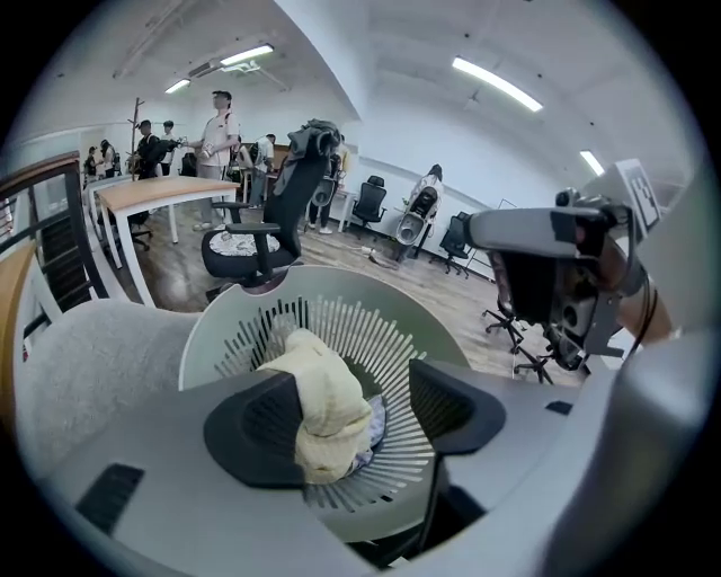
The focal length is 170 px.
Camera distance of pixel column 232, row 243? Maybe 0.788 metres.
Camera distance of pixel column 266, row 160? Maybe 2.339 metres.
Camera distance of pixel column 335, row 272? Maybe 0.322 metres.
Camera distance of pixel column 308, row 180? Maybe 0.791 metres.
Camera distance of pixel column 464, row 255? Maybe 2.748 metres.
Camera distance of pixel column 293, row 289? Maybe 0.299 metres.
